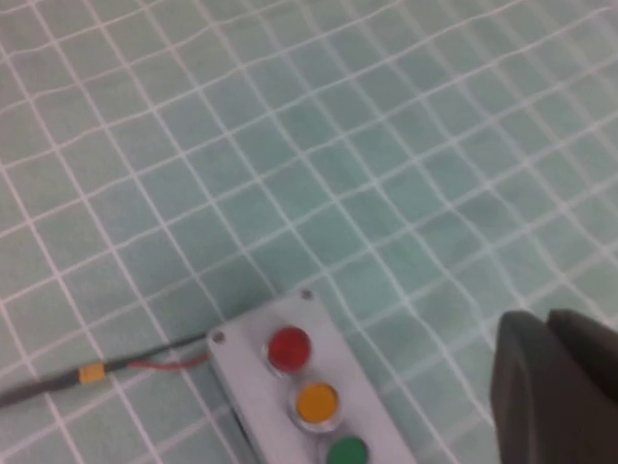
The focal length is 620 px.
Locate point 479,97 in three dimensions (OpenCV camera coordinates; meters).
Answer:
(0.133, -0.105, 0.490)

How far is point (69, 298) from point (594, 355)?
0.35 metres

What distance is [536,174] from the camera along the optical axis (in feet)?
1.53

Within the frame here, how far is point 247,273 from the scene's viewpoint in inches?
15.91

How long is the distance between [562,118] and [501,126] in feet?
0.17

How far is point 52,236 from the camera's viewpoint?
40.1 centimetres

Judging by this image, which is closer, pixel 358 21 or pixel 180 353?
pixel 180 353

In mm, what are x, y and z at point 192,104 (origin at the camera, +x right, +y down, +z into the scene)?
(-85, -93, 455)

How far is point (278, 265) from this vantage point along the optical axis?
40.9 centimetres

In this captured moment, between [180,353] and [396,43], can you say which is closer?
[180,353]

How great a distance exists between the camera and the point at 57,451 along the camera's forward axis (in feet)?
1.14

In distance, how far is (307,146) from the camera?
0.45 meters

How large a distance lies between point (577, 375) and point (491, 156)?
1.346 feet

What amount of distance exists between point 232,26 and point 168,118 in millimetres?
98

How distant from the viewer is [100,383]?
1.202ft

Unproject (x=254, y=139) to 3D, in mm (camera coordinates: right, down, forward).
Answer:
(-39, -67, 449)

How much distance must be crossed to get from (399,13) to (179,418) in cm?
35.8

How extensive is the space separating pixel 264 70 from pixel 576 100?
24.7 cm

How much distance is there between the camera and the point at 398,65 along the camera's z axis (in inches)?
19.40

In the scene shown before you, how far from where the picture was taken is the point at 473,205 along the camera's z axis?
1.466 feet
